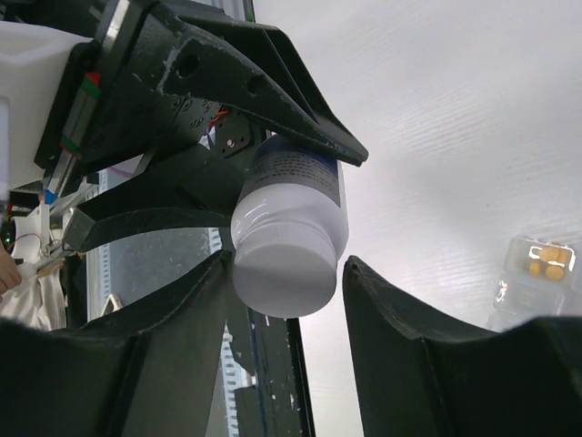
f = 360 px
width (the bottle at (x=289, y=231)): 1.9 inches.
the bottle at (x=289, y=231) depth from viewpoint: 5.0 inches.
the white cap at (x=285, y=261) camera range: 4.9 inches.
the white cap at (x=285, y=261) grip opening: 1.4 inches.
